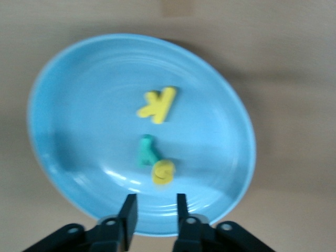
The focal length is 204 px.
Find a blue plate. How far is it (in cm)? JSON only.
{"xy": [63, 105], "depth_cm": 17.8}
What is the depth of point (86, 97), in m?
0.176
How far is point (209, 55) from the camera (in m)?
0.152
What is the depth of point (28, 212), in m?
0.278
